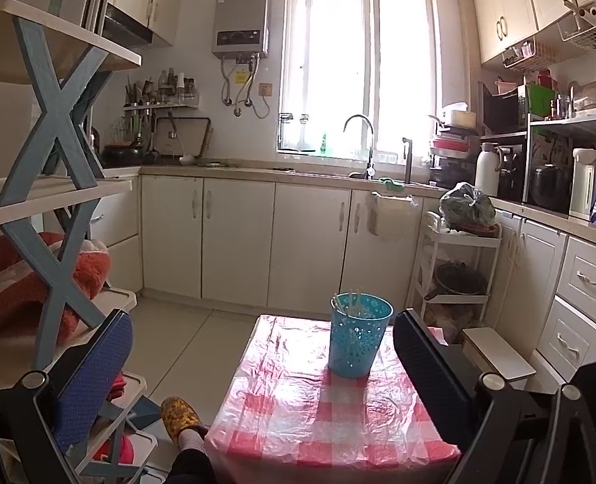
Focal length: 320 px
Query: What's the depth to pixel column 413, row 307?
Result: 1.55 meters
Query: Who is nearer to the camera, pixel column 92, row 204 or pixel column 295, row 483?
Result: Pixel column 92, row 204
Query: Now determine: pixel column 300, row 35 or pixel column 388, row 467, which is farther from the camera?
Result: Pixel column 300, row 35
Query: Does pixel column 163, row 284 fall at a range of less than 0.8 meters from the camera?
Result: No
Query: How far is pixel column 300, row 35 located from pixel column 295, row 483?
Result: 2.36 meters
